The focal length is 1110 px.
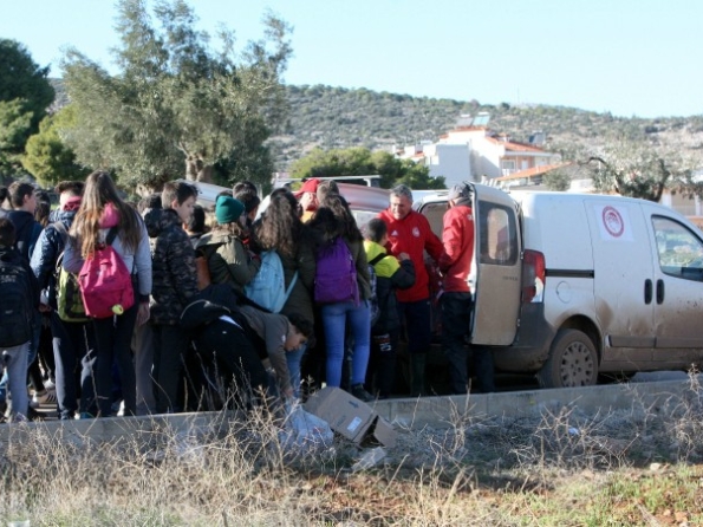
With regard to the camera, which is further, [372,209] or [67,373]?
[372,209]

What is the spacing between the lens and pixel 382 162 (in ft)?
199

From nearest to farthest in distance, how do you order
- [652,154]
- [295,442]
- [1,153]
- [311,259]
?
[295,442], [311,259], [652,154], [1,153]

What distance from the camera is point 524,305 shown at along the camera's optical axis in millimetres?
9823

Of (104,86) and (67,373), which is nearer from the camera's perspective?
(67,373)

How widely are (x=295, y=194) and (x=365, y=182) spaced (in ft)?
40.7

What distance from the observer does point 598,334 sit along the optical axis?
1045 centimetres

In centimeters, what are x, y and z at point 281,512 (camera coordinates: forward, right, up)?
(604, -38, -135)

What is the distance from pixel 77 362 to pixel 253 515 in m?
3.02

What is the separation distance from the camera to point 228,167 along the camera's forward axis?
4177cm

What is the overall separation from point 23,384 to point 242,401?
1.76m

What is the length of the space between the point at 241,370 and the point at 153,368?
1373mm

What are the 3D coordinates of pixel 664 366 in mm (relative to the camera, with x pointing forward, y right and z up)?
(11084, 3102, -1025)

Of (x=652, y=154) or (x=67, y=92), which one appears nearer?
(x=67, y=92)

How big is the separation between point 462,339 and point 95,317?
333 cm

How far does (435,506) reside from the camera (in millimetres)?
6219

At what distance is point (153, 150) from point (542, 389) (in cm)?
3118

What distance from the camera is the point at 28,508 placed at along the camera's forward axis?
6.11 meters

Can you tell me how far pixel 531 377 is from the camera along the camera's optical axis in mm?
11665

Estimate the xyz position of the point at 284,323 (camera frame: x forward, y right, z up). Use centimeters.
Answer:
(806, -49, -43)

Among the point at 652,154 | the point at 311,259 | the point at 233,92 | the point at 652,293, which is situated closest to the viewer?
the point at 311,259

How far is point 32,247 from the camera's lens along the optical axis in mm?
9145

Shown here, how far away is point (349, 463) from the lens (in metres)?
7.61
